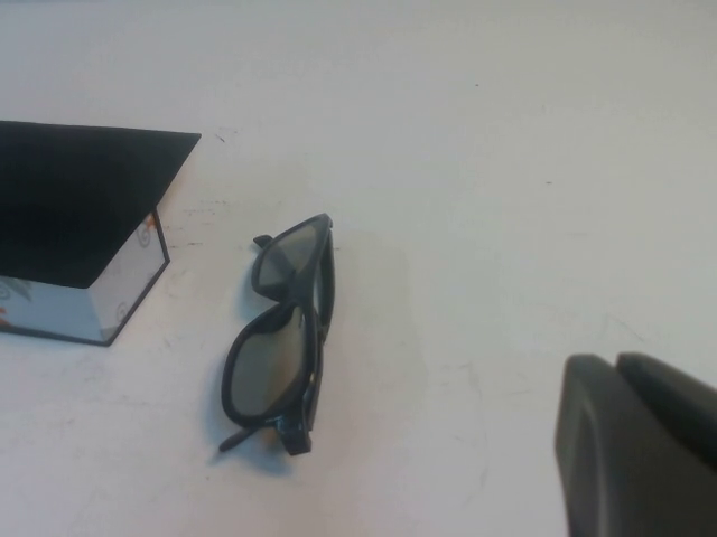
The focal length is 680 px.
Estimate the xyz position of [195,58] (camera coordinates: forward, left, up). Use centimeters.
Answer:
(60.4, 14.2, 19.9)

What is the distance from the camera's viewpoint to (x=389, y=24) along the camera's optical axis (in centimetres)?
65.7

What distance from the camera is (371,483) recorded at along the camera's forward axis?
25.6 cm

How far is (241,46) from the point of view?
62.5 cm

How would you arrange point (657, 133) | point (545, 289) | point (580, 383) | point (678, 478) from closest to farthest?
point (678, 478) → point (580, 383) → point (545, 289) → point (657, 133)

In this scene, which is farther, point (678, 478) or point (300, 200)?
point (300, 200)

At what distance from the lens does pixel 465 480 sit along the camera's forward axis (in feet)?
0.83

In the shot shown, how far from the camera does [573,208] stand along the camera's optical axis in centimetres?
39.2

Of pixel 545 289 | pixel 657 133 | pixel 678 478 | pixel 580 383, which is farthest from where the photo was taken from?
pixel 657 133

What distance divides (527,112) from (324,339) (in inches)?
10.55

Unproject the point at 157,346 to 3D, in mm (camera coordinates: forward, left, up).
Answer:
(324, 95, -30)

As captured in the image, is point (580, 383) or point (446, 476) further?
point (446, 476)

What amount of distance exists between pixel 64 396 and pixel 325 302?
12.4 centimetres

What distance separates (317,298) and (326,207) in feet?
0.33

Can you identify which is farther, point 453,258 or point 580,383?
point 453,258

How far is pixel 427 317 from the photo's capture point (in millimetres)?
327

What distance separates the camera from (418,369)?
11.80 inches

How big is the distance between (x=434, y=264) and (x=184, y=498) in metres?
0.17

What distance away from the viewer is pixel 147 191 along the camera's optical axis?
13.96 inches

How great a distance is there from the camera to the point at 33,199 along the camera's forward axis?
35.5 centimetres

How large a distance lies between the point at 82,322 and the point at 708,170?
0.36 metres

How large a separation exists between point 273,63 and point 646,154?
1.048 feet

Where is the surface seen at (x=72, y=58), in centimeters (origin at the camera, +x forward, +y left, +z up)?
(61.0, 25.3, 20.0)
